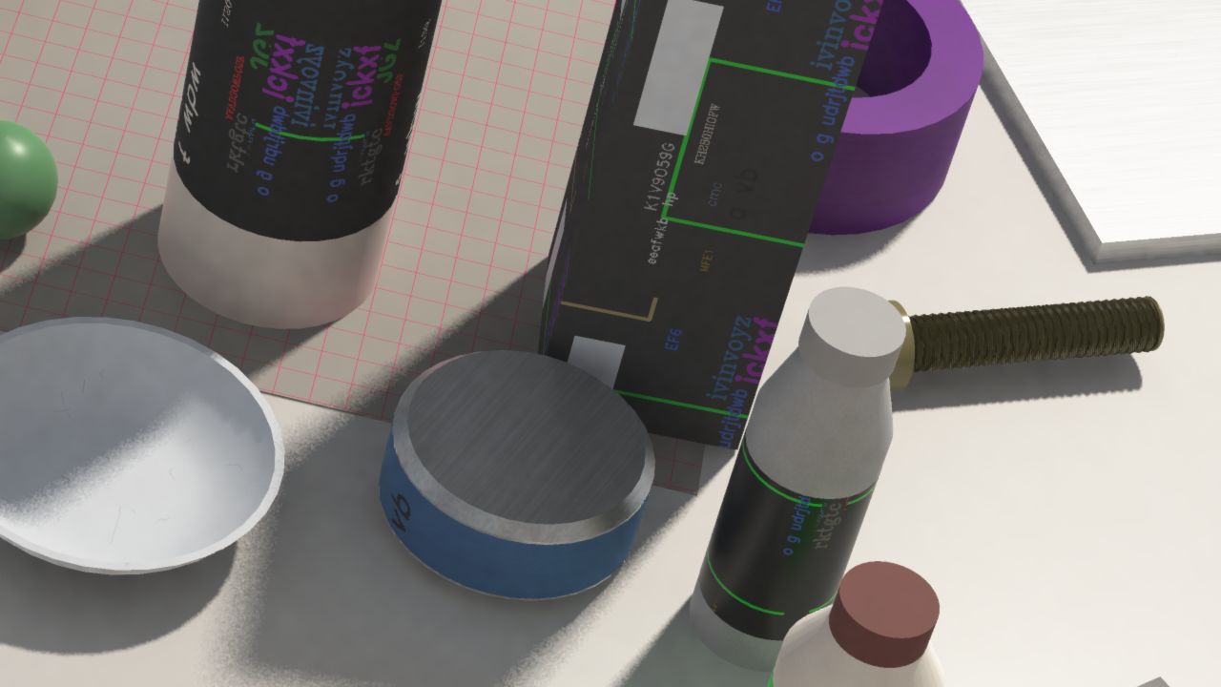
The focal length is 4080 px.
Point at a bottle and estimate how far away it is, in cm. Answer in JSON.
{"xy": [800, 480], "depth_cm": 123.5}
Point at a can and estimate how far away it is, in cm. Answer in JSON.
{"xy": [516, 475], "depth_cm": 128.2}
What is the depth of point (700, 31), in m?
1.243
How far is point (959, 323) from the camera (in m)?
1.396
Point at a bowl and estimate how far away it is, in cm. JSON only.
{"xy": [129, 447], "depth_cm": 130.1}
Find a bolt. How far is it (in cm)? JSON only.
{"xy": [1026, 335], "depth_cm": 140.2}
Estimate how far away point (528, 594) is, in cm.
128.6
